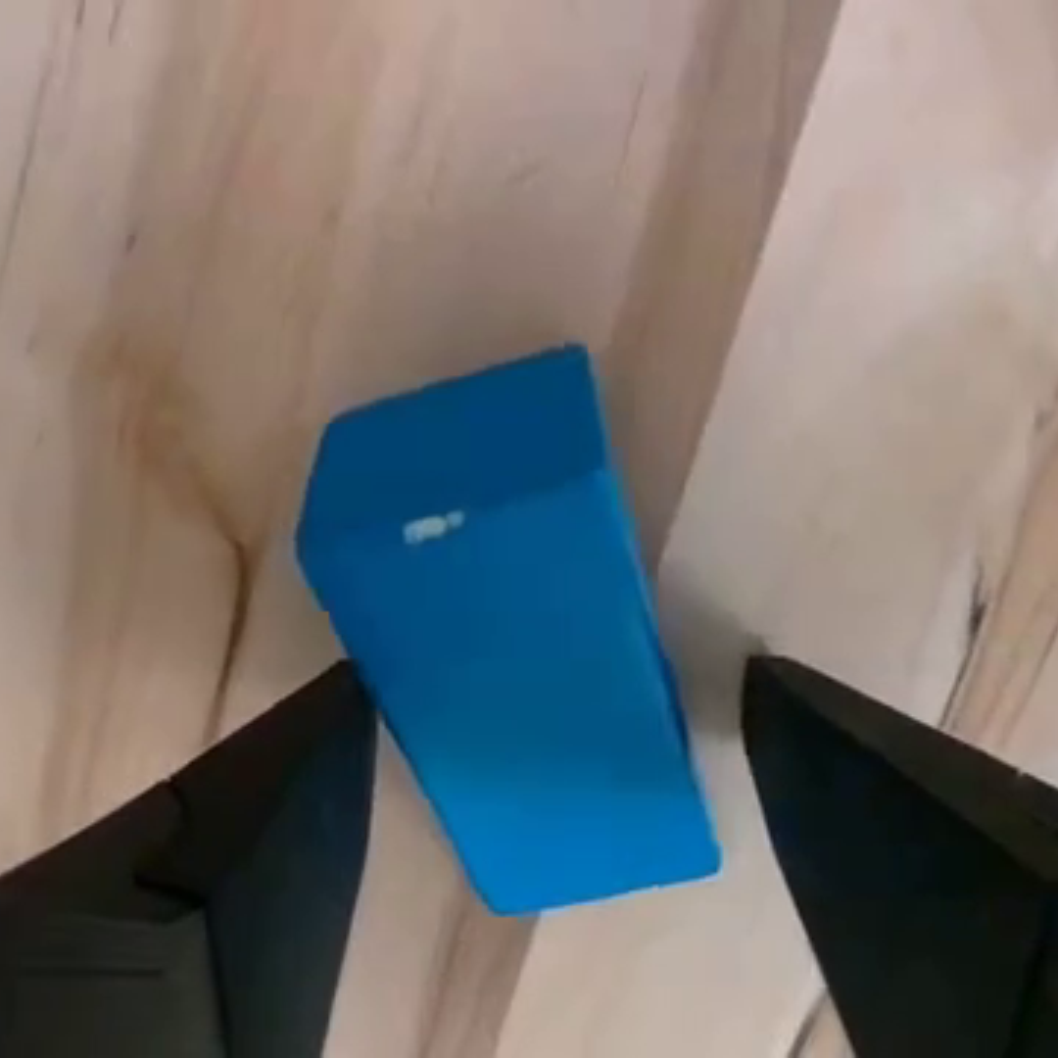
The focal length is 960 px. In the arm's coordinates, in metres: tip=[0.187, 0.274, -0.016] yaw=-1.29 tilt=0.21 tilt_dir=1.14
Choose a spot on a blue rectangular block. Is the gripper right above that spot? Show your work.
Blue rectangular block: at (515, 683)
Going straight down, the gripper lands at: (581, 694)
Error right in the picture ≈ -0.005 m
Error up in the picture ≈ 0.010 m
Picture right, in the arm's axes = (cos(yaw), sin(yaw)) = (cos(-1.29), sin(-1.29)) = (0.277, -0.961)
Picture up, in the arm's axes = (-sin(yaw), cos(yaw)) = (0.961, 0.277)
Move = error right × picture right + error up × picture up = -0.005 × (0.277, -0.961) + 0.010 × (0.961, 0.277) = (0.008, 0.008) m
New position = tip + move = (0.187, 0.274) + (0.008, 0.008) = (0.195, 0.282) m
Length of the move = √(0.008² + 0.008²) = 0.011 m
Lined up (within 0.02 m)? 0.011 < 0.02, so yes
